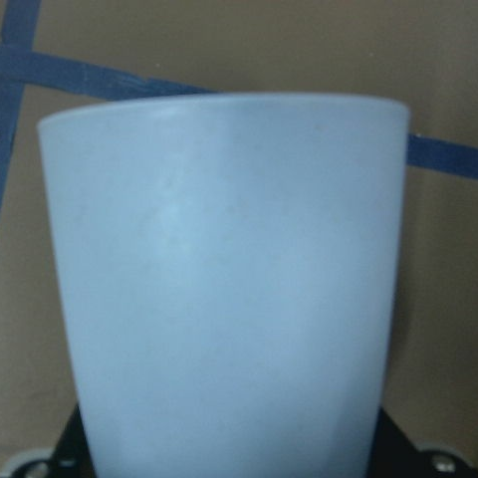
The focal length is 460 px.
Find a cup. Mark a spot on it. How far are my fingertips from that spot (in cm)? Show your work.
Where the fingertips would meet: at (221, 407), depth ≈ 16.0 cm
Cup: at (226, 224), depth ≈ 7.8 cm
Forward = object depth - fingertip depth = 7.8 - 16.0 = -8.2 cm
Right of the fingertips ≈ -0.5 cm
Down from the fingertips ≈ -6.0 cm
Total distance = √(forward² + right² + down²) = √((-8.2)² + (-0.5)² + (-6.0)²) = 10.2 cm
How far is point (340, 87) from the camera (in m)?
0.151
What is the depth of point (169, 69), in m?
0.147
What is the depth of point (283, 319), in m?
0.083
